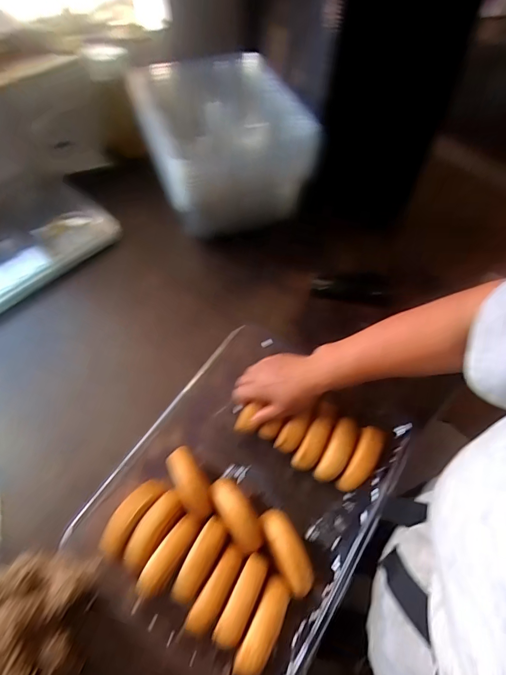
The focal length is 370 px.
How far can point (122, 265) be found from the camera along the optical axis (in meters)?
0.882

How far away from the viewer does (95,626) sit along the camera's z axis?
48.2cm

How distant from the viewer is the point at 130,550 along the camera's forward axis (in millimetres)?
466

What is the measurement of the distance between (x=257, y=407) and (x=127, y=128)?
85.0cm

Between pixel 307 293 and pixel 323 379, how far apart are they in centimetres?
32.4

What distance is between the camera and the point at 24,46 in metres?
0.872

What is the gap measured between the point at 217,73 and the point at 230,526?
1.008 metres

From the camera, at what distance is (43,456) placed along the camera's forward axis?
2.076 ft

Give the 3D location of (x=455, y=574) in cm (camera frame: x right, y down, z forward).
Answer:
(13.6, 15.9, 25.0)

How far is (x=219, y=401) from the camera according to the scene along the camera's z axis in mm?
659

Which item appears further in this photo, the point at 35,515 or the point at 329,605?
the point at 35,515

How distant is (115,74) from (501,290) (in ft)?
3.135

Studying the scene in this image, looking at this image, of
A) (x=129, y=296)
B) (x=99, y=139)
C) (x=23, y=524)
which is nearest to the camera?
(x=23, y=524)

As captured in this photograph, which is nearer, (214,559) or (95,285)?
(214,559)

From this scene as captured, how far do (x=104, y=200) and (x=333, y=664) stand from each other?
1.331 metres

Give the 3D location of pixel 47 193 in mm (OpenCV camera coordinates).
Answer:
(-547, -382, 991)

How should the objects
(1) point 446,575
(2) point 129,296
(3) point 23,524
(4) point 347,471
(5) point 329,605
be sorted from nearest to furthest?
(1) point 446,575 → (5) point 329,605 → (4) point 347,471 → (3) point 23,524 → (2) point 129,296

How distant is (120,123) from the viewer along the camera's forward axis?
964mm

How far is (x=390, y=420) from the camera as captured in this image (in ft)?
2.009

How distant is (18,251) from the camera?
81.4 centimetres

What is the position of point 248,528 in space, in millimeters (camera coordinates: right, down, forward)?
(-6, 244, 476)

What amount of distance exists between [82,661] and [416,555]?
433 mm

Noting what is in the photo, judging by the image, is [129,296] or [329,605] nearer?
[329,605]
